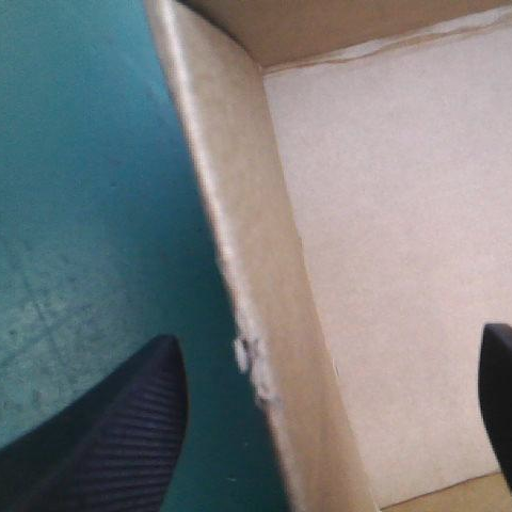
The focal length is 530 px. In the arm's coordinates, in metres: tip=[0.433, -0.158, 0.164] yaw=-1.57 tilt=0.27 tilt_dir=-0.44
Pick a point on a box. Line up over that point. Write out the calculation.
Box: at (424, 171)
Where the gripper would land: (307, 295)
Error right in the image ≈ 0.043 m
Error up in the image ≈ 0.043 m
Image right, in the arm's axes = (cos(yaw), sin(yaw)) = (cos(-1.57), sin(-1.57)) = (0.001, -1.000)
Image up, in the arm's axes = (-sin(yaw), cos(yaw)) = (1.000, 0.001)
Move = error right × image right + error up × image up = 0.043 × (0.001, -1.000) + 0.043 × (1.000, 0.001) = (0.043, -0.043) m
Target = tip + move = (0.433, -0.158) + (0.043, -0.043) = (0.476, -0.201) m
Length of the move = √(0.043² + (-0.043)²) = 0.061 m
Lined up before the move (within 0.02 m)? 0.061 ≥ 0.02, so no
